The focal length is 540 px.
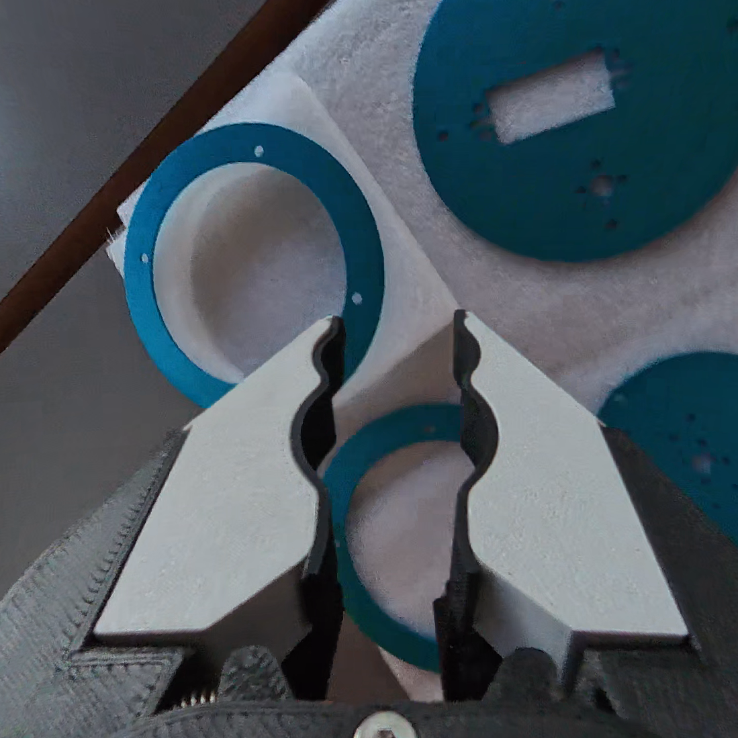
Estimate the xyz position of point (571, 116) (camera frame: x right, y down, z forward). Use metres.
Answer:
(0.074, -0.090, 0.190)

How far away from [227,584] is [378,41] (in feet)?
0.688

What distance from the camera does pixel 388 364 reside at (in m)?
0.215

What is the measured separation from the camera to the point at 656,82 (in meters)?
0.179

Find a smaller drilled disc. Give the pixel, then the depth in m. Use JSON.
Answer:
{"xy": [735, 458], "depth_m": 0.185}

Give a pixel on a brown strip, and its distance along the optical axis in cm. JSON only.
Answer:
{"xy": [206, 105], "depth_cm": 24.8}

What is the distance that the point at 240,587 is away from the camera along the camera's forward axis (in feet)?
0.229

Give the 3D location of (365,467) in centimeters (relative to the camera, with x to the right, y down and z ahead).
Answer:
(0.0, 4.3, 23.4)

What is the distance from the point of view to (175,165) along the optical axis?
0.230m

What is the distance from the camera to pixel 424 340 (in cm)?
21.4

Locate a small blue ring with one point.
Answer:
(372, 632)

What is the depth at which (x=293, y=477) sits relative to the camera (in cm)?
8.6

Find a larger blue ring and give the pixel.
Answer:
(295, 158)

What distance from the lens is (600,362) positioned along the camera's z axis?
0.651 ft

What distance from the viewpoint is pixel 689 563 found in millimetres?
68
